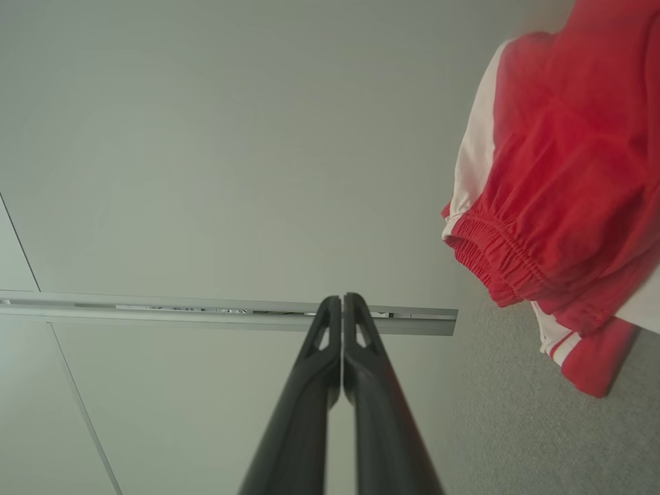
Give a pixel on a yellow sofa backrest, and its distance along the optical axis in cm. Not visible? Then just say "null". null
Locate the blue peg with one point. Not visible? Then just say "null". null
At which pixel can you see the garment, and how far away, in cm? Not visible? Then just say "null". (594,166), 15.4 centimeters
